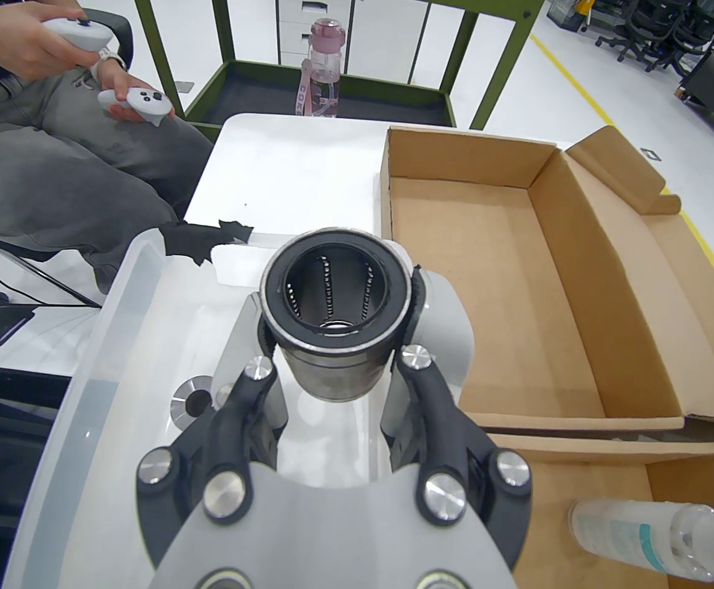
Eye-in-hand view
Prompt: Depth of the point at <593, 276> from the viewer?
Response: About 291 millimeters

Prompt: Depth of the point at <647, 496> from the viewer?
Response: About 227 millimeters

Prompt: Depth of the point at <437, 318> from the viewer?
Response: About 100 millimeters

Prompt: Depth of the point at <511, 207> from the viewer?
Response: About 383 millimeters

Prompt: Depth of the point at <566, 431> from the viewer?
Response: About 190 millimeters

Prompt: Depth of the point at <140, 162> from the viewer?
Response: About 522 millimeters

